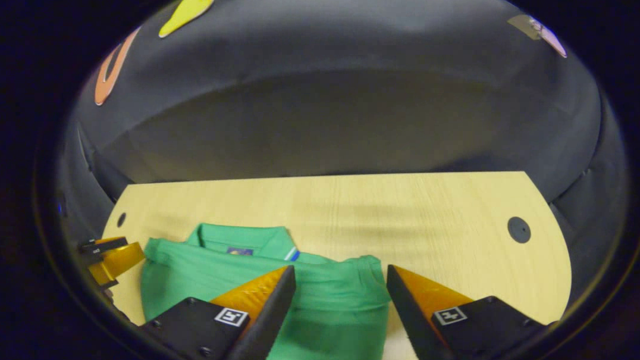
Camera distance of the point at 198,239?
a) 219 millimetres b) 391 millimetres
a)
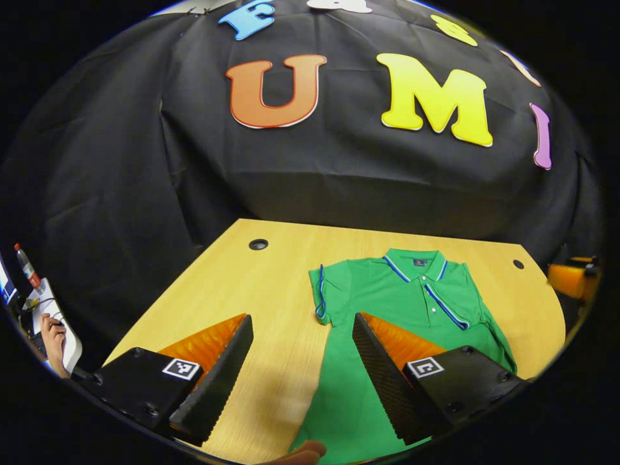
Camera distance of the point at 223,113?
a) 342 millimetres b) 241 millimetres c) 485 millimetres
c)
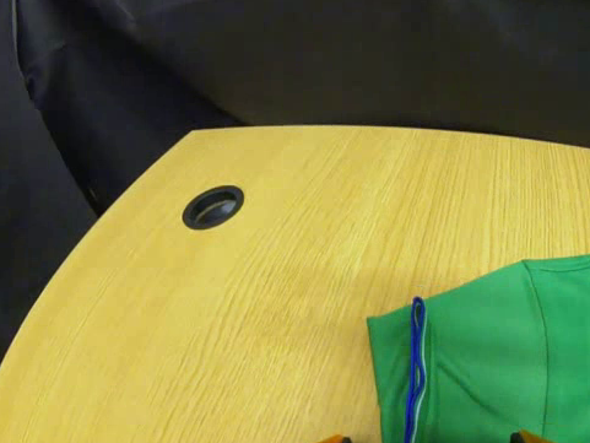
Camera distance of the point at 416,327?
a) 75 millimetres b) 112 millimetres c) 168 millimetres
c)
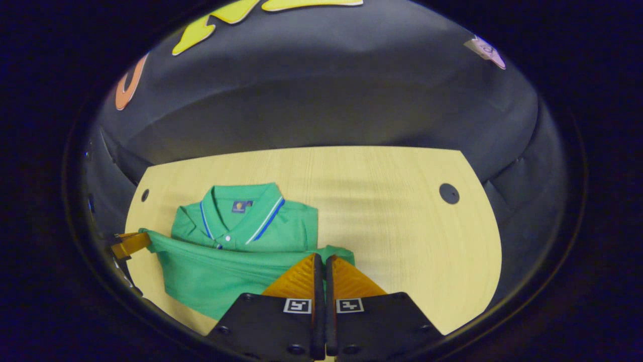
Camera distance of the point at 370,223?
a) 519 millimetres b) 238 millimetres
b)
